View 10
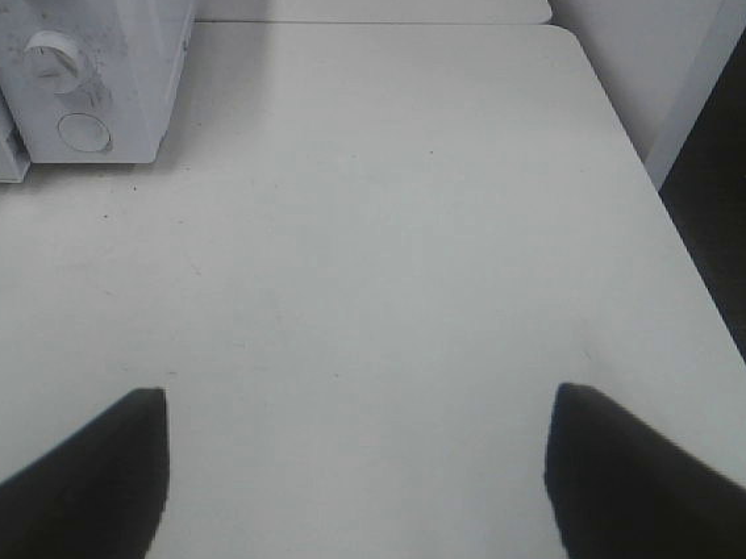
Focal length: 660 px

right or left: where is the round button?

left

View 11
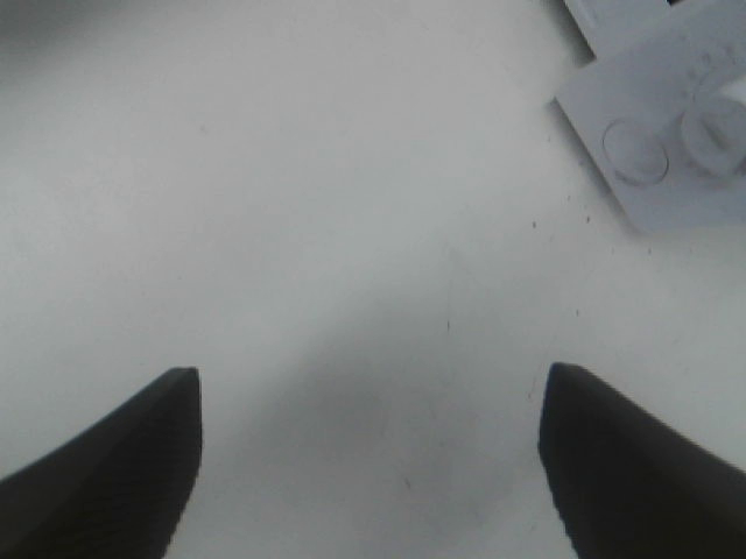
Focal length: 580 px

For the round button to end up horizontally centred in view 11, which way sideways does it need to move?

left

